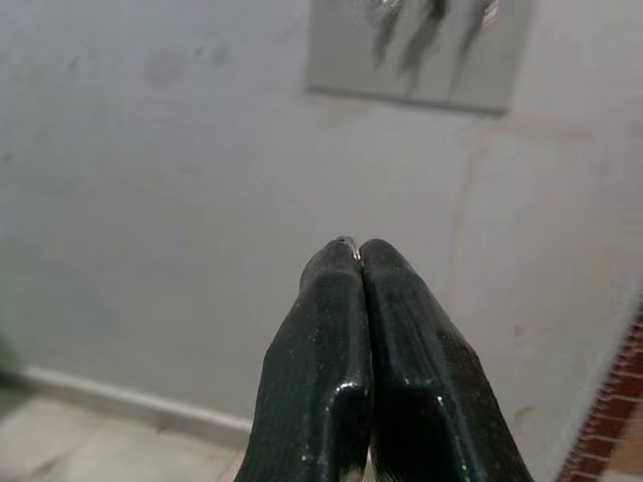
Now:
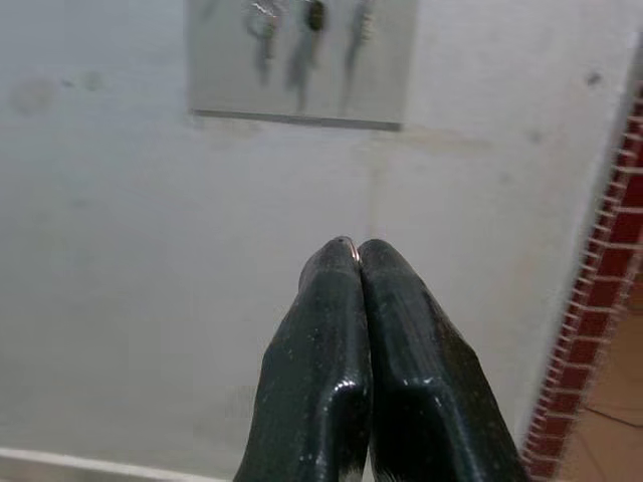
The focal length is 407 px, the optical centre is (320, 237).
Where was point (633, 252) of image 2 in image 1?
out of view
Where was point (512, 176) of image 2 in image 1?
[610, 170]
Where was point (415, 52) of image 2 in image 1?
[529, 44]
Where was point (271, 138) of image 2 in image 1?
[378, 118]
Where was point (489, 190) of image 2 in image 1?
[584, 182]
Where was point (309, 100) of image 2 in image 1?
[420, 85]
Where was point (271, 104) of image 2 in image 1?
[383, 87]
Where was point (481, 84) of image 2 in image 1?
[592, 79]
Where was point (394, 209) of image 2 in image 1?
[486, 194]
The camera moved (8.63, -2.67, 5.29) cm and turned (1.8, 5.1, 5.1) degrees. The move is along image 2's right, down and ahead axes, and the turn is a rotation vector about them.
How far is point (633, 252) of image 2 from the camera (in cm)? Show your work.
Match in image 1: out of view, so can't triangulate
Estimated depth ≈ 55.4 cm
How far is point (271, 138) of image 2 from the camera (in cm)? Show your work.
Match in image 1: (378, 118)
Lens distortion: small
Without the rotation = (378, 118) rotated by (-1.8, -5.1, -5.1) degrees = (331, 130)
Shift in x = 331 - 271 = 60 px
Pixels from centre = 331 - 320 = 11 px
Depth = (focal length · move right - pixels from centre · move ahead) / shift = (407 · 8.63 - 11 · 5.29) / 60 = (3512.41 - 58.19) / 60 = 3454.22 / 60 = 57.6 cm
